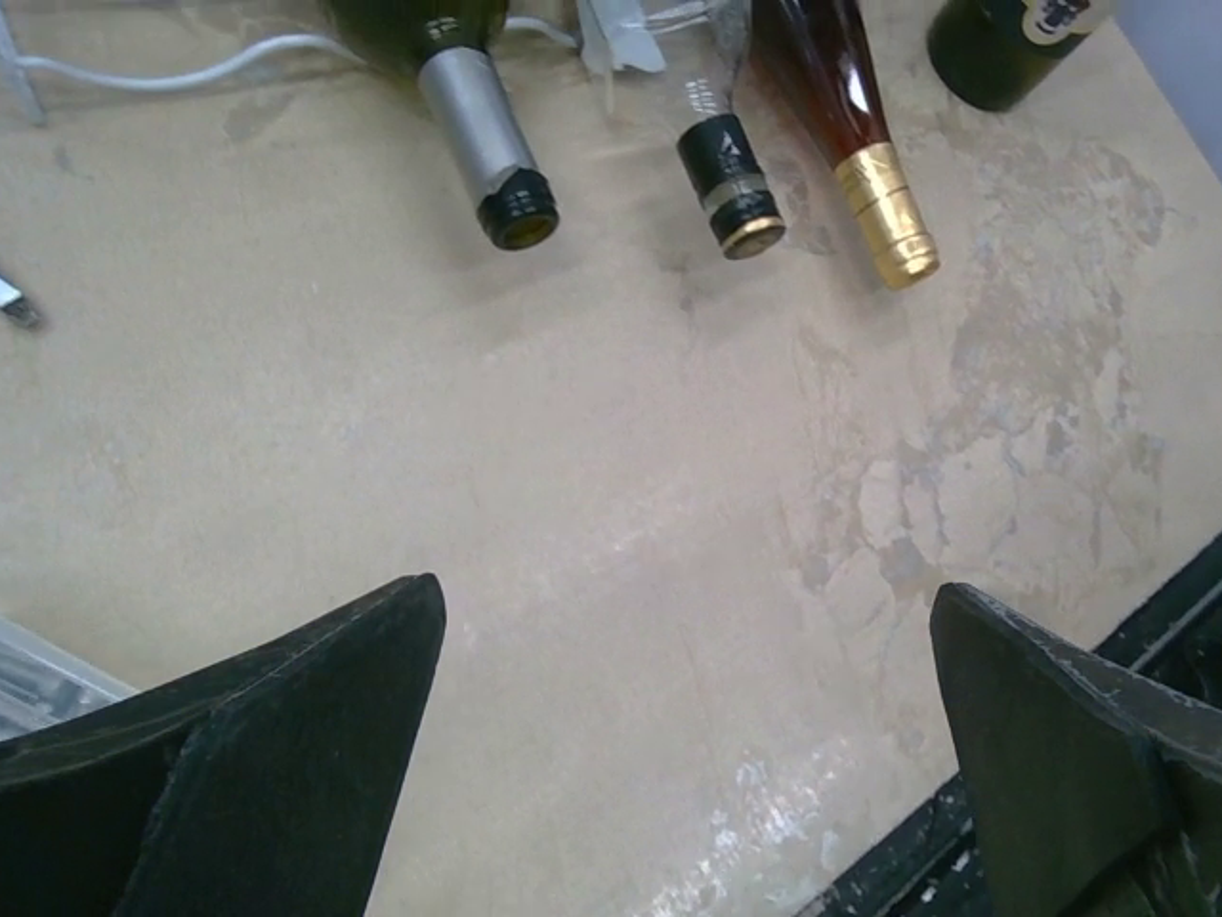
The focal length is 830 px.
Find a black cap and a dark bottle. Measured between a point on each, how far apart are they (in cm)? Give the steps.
Black cap: pixel (516, 211), depth ≈ 29.2 cm
Dark bottle: pixel (999, 39), depth ≈ 45.8 cm
Offset in the image plane ≈ 27.1 cm
Depth offset = 45.8 − 29.2 = 16.6 cm
Total distance = √(offset in the image plane² + depth offset²) = √(27.1² + 16.6²) = 31.8 cm
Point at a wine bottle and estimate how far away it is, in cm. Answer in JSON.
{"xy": [713, 153], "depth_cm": 33.6}
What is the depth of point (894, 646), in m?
0.361
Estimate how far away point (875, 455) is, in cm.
38.9
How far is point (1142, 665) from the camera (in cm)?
41.4
